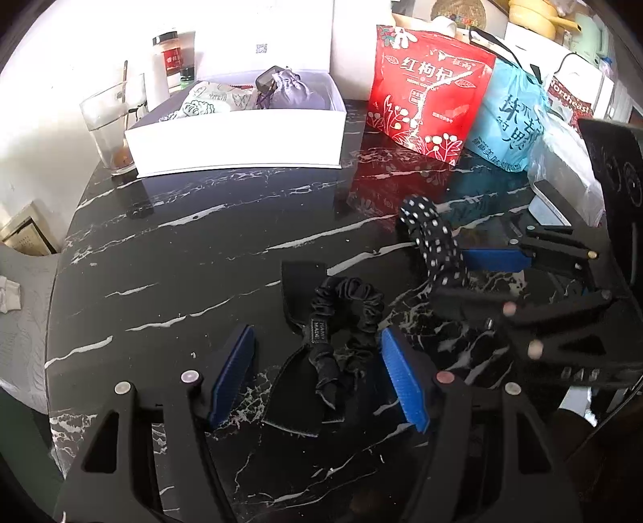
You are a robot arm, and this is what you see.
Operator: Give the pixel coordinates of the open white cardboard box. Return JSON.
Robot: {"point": [240, 136]}
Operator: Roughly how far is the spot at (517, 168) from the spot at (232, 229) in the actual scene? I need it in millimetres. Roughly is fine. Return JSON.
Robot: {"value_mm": 430}
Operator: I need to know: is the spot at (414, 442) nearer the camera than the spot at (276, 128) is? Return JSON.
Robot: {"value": true}
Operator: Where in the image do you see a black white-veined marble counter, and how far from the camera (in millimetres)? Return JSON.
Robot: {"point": [193, 250], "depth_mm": 159}
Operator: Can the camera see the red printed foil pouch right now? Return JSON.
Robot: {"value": true}
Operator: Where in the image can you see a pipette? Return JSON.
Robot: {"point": null}
